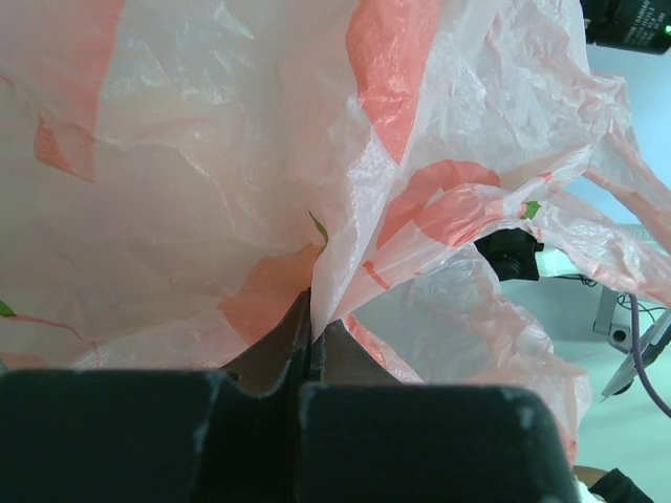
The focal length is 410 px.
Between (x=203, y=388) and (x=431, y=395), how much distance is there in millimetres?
19

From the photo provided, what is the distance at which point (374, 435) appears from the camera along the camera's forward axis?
0.031m

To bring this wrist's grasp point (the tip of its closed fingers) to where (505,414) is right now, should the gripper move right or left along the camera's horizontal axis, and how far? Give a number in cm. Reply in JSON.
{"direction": "right", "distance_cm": 1.9}

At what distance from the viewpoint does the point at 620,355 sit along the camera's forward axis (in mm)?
959

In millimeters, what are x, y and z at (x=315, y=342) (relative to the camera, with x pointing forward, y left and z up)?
(100, 5, -21)

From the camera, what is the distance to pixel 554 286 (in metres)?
0.923

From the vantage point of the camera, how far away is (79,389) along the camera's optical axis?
33mm

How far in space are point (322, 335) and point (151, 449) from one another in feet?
0.241

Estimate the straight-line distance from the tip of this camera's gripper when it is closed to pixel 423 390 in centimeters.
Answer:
11.7

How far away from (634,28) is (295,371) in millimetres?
379

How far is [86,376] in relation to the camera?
3.4 centimetres

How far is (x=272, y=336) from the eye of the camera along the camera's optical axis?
3.97 inches

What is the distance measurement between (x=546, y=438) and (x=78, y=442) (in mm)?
36

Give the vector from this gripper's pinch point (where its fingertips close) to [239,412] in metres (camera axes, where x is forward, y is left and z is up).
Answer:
(-0.106, 0.004, 0.001)

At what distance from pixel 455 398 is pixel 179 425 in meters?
0.022

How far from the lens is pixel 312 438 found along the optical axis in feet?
0.101

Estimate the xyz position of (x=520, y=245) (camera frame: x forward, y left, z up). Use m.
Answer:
(0.530, -0.242, 0.011)

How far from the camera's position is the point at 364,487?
0.029 m

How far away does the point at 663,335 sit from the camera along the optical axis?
0.716m

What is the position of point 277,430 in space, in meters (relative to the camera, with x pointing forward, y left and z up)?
(0.052, 0.007, -0.022)
